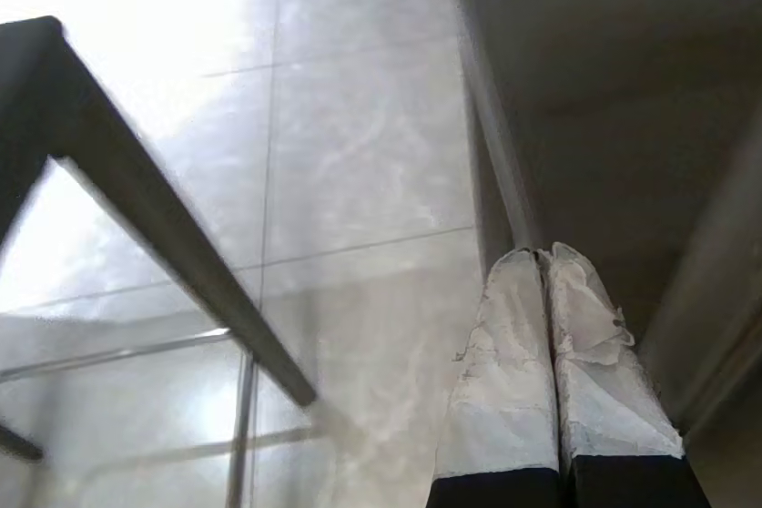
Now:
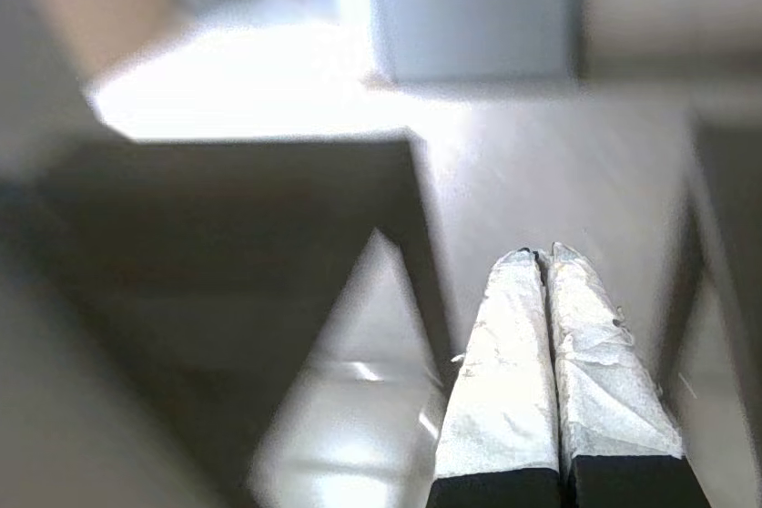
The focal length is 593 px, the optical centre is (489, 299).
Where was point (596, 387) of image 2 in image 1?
on the gripper
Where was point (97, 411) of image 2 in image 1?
out of view
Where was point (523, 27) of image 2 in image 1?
out of view
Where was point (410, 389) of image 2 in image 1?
[226, 340]
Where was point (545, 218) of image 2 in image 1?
[348, 101]
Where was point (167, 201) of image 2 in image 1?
out of view
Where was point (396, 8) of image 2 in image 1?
out of view
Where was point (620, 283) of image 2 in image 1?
[444, 163]
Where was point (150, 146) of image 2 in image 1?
out of view
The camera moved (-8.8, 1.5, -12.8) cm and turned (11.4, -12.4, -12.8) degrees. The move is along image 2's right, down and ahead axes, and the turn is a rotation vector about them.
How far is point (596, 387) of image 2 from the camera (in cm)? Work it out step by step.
Match in image 1: it moves with the camera, so can't triangulate
Depth ≈ 9.6 cm
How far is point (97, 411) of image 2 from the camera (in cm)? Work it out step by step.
Match in image 1: out of view, so can't triangulate
Depth ≈ 24.1 cm
